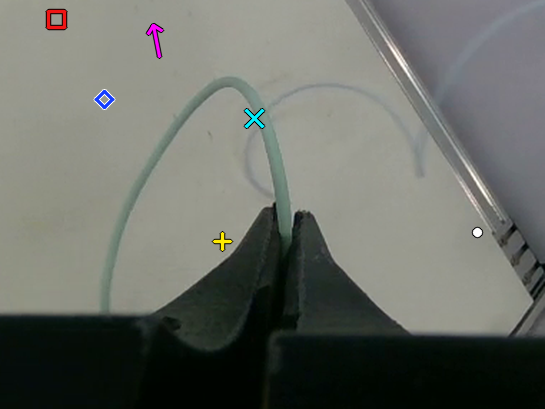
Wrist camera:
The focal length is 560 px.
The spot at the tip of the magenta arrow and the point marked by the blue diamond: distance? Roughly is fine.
4 inches
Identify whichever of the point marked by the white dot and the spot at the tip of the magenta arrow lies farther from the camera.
the point marked by the white dot
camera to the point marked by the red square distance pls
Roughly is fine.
20 inches
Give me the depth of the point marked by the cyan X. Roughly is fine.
22 inches
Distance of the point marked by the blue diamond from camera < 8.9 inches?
no
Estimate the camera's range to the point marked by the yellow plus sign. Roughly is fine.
20 inches
